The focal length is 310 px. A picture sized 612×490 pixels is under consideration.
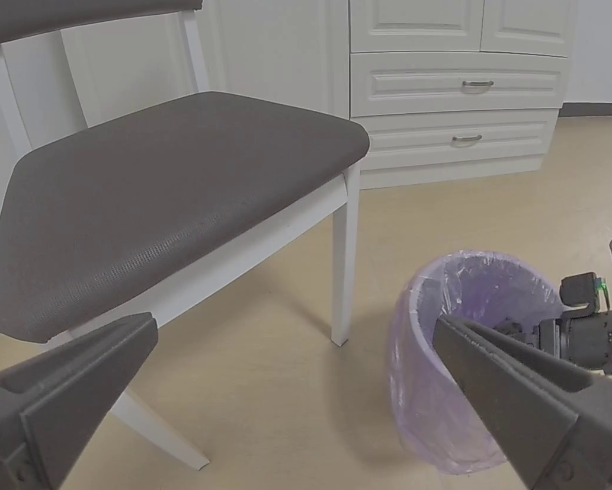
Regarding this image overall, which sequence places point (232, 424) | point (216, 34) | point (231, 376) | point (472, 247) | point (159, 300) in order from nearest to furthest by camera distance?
1. point (159, 300)
2. point (232, 424)
3. point (231, 376)
4. point (216, 34)
5. point (472, 247)

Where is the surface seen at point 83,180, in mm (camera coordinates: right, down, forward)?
(-225, -55, 261)

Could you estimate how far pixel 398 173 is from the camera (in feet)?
3.20

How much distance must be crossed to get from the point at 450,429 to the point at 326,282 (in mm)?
448

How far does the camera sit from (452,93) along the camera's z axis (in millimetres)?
778

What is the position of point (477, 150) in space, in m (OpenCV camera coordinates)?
(0.583, -0.294, 0.925)

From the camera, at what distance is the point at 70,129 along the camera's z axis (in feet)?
2.96

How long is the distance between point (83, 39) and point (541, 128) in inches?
58.83

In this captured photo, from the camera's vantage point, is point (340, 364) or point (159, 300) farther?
point (340, 364)

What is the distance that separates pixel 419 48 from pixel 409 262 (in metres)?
0.57

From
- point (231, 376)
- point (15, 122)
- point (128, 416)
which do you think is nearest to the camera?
point (128, 416)

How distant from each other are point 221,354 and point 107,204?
0.45m

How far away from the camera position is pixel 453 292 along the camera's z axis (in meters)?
0.44

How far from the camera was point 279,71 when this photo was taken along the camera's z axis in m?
0.71

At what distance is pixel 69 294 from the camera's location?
0.16 meters

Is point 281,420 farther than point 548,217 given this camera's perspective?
No

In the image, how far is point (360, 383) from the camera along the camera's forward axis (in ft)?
1.81

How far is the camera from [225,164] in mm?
271

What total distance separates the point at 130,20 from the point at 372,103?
703 millimetres

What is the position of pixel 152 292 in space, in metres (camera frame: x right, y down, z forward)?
(-0.117, 0.041, 0.226)

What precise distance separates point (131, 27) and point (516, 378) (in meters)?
0.91

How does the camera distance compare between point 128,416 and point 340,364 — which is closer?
point 128,416

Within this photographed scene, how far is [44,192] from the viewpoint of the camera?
24.9cm
